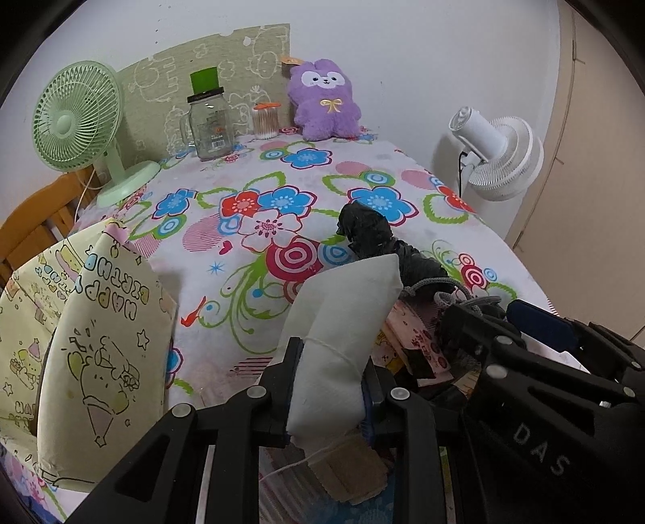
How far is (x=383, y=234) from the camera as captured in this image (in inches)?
7.00

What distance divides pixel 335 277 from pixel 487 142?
0.652m

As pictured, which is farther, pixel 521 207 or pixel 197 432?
pixel 521 207

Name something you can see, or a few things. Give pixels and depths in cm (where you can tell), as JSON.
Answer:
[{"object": "white cloth pouch", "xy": [343, 306], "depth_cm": 9.5}, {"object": "green desk fan", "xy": [81, 121]}, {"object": "green lid", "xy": [205, 80]}, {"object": "birthday gift bag", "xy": [101, 343]}, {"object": "flowered bedspread", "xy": [258, 194], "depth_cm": 29.3}, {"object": "purple plush toy", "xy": [325, 101], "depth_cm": 38.4}]

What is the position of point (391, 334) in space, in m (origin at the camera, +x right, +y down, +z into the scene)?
(0.038, 0.030, 0.135)

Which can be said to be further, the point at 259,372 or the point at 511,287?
the point at 511,287

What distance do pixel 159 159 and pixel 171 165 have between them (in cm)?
11.1

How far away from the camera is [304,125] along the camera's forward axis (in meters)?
0.416

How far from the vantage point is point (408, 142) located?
0.621 metres

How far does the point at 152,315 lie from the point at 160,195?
0.292 metres

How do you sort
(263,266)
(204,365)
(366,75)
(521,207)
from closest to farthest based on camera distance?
(204,365)
(263,266)
(366,75)
(521,207)

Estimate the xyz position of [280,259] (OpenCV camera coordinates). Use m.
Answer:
(-0.039, -0.020, 0.215)

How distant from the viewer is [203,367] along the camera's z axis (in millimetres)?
151

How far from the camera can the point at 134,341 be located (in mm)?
112

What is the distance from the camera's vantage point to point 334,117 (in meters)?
0.399

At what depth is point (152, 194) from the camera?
333 mm

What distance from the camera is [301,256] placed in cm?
21.7

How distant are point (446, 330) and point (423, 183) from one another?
26.3cm
